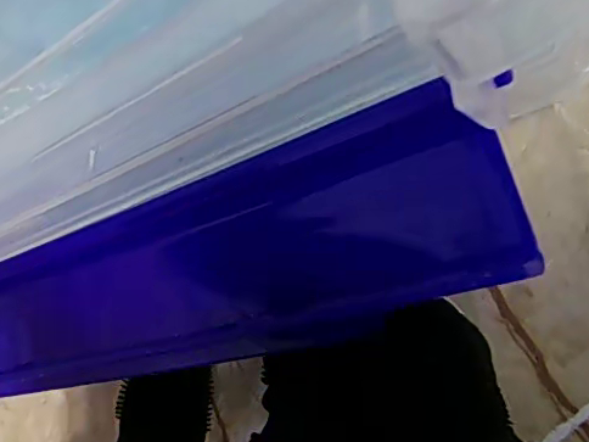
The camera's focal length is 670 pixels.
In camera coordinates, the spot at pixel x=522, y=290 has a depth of 0.132 meters.
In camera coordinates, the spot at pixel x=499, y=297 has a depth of 0.134 meters.
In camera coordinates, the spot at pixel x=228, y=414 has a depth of 0.158 meters.
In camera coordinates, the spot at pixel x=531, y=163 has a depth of 0.136 meters.
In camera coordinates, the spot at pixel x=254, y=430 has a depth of 0.153 meters.
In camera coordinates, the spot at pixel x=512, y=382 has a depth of 0.130 meters.
